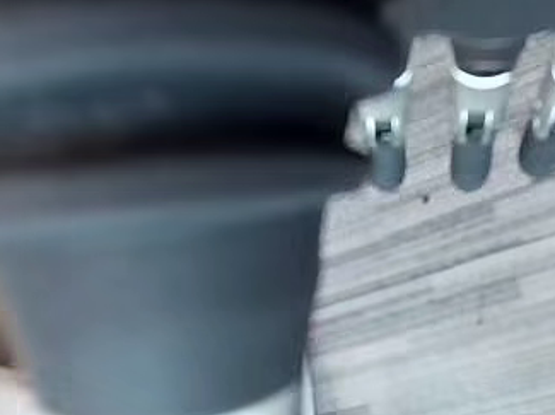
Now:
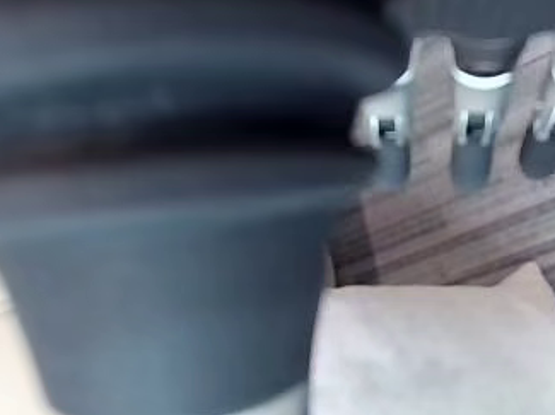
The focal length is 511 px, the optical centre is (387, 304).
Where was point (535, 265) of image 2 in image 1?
hidden
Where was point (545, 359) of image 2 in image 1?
out of view
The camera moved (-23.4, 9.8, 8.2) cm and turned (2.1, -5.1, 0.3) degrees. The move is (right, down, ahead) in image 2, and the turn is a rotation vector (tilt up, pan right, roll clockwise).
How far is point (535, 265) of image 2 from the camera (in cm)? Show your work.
Match in image 1: hidden, so can't triangulate
Estimated depth ≈ 59.6 cm
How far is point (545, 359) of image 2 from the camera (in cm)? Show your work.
Match in image 1: out of view, so can't triangulate
Estimated depth ≈ 49.3 cm
